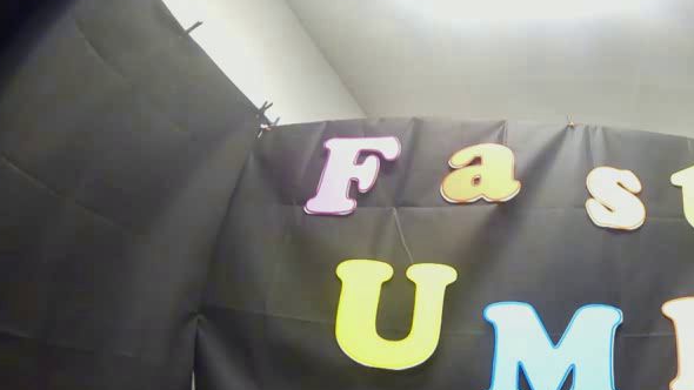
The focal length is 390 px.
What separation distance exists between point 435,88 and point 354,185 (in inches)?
88.92

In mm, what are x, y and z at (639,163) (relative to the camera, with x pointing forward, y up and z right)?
(887, 154, 813)

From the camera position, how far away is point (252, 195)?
1469 millimetres

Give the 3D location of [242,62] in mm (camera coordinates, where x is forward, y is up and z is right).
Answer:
(2503, 1071, -830)

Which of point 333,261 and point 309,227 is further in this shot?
point 309,227

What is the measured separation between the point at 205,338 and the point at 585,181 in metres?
1.31

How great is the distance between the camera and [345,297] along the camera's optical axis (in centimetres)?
99.8

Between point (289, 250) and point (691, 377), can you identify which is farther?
point (289, 250)

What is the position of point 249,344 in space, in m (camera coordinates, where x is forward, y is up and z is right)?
(1.071, -0.472, -0.327)

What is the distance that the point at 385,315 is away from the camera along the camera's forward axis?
3.014 ft

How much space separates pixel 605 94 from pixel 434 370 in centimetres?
271.9

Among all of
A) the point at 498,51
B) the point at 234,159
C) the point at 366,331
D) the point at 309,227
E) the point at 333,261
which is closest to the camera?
the point at 366,331

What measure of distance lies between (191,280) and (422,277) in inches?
32.37

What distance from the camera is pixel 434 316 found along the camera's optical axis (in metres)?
0.85

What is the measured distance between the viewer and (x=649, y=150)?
2.959 ft

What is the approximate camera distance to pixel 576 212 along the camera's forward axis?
2.845 feet

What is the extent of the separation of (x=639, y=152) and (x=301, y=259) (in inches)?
42.76

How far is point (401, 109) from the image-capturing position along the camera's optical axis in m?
3.53

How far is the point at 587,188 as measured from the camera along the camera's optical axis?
2.965ft

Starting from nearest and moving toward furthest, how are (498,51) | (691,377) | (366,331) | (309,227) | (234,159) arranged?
(691,377) → (366,331) → (309,227) → (234,159) → (498,51)

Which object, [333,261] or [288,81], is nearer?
[333,261]

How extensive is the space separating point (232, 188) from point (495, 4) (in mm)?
2169

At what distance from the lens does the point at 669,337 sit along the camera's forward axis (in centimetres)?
56.2
